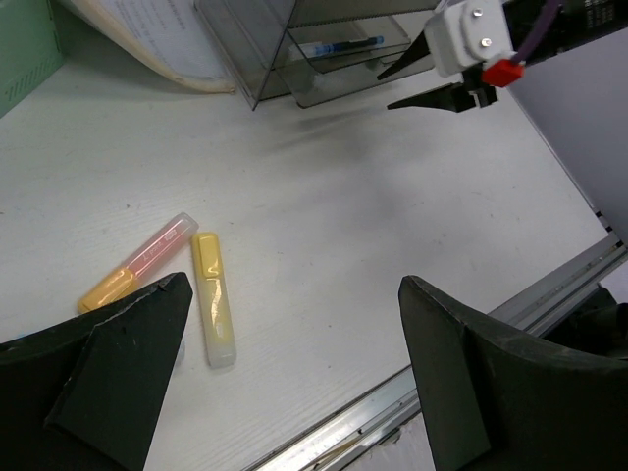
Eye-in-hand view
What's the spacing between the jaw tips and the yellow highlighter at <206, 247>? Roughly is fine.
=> About 21 centimeters from the yellow highlighter at <206, 247>.
